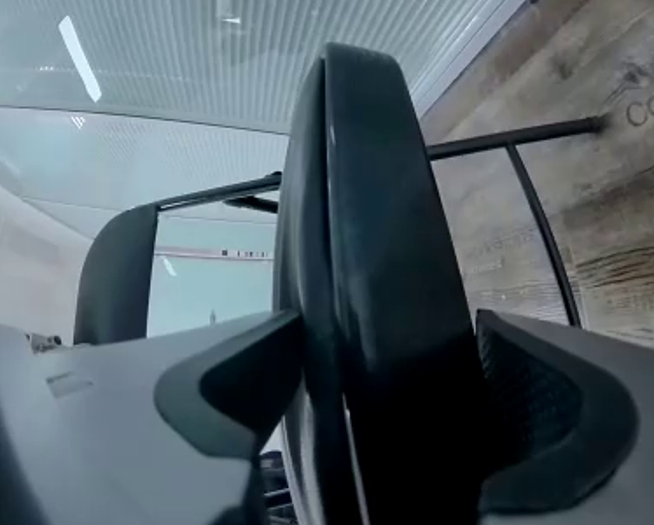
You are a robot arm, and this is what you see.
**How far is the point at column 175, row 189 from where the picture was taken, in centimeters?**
Close to 133.0 cm.

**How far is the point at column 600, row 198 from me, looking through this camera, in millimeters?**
Around 235 mm.

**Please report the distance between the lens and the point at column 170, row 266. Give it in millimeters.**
Approximately 3463 mm.

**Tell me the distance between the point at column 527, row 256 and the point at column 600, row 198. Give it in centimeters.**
I get 16.5 cm.

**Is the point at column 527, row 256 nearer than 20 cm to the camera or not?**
No.

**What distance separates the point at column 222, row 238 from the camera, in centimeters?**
I'd say 221.0 cm.

